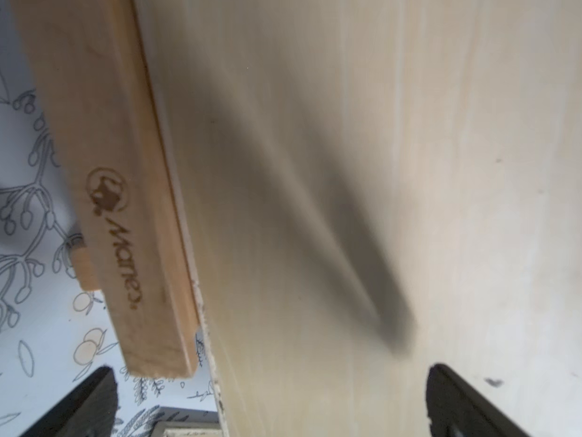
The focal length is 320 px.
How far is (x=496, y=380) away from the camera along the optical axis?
0.107 metres

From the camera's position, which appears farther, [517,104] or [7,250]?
[7,250]

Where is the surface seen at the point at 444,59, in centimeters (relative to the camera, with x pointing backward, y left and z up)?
(-7.1, -3.3, 3.3)

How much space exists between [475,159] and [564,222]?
2.9 centimetres

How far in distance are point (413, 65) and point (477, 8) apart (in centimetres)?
1.5

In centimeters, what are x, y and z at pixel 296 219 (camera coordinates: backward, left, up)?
(-8.3, -0.1, 0.0)

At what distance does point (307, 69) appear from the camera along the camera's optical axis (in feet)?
0.228

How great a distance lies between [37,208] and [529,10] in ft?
0.475

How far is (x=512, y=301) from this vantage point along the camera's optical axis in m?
0.094

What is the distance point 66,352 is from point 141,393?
0.163 ft

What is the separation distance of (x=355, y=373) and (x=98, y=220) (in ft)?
0.284

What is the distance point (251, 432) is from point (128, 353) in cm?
5.9

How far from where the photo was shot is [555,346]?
10.1 cm

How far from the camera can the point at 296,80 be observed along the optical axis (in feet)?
0.230

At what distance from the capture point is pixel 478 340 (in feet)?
0.328

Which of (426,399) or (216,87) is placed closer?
(216,87)

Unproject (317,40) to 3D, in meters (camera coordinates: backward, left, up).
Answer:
(-0.068, -0.006, 0.036)

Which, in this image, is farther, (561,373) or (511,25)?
(561,373)

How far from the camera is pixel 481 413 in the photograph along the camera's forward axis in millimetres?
78

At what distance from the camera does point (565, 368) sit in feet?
0.344

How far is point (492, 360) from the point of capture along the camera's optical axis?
0.339 feet
